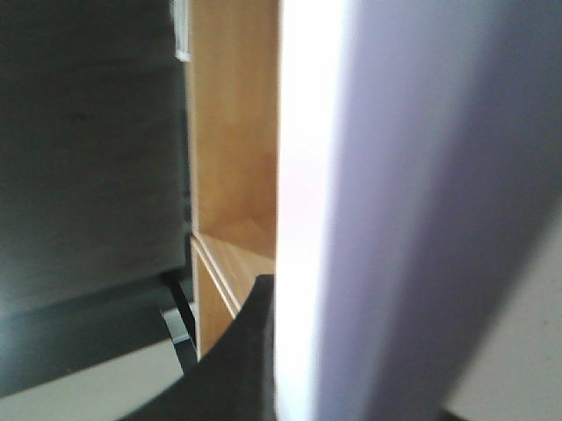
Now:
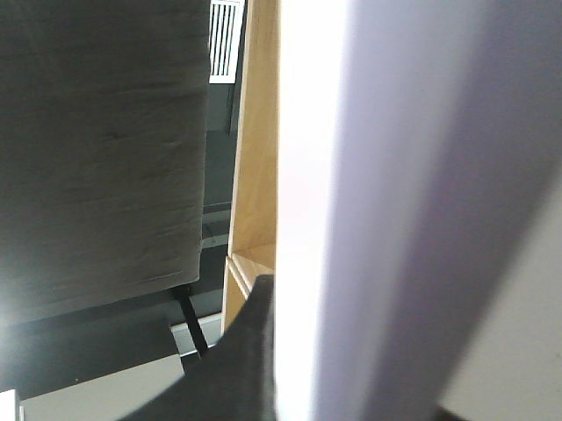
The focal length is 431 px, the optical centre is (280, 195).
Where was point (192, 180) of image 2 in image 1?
[169, 161]
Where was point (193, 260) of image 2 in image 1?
[178, 245]
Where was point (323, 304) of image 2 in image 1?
moved
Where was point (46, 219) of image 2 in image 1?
[16, 209]
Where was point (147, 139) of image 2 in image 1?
[116, 120]
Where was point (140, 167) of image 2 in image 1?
[112, 150]
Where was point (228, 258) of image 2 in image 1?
[194, 238]
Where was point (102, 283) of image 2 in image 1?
[83, 273]
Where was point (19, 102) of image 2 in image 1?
out of view
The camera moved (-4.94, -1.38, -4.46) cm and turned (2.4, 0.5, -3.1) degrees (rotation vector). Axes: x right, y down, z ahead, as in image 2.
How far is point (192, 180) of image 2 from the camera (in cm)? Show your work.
Same point in image 1: (169, 161)
Lens distortion: small
Corrected for the turn = (169, 161) rotated by (-2.4, -0.5, 3.1) degrees = (167, 173)
Parallax in x = 167 - 192 = -25 px
Pixels from centre = 167 - 280 = -113 px
Depth = (focal length · move right - pixels from centre · move ahead) / parallax = (431 · (-4.94) - (-113) · (-4.46)) / (-25) = (-2129.14 - 503.98) / (-25) = -2633.12 / (-25) = 105.3 cm
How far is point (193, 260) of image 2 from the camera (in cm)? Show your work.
Same point in image 1: (178, 245)
Lens distortion: small
Corrected for the turn = (178, 245) rotated by (-2.4, -0.5, 3.1) degrees = (170, 258)
Parallax in x = 170 - 193 = -23 px
Pixels from centre = 170 - 280 = -110 px
Depth = (focal length · move right - pixels from centre · move ahead) / parallax = (431 · (-4.94) - (-110) · (-4.46)) / (-23) = (-2129.14 - 490.6) / (-23) = -2619.74 / (-23) = 113.9 cm
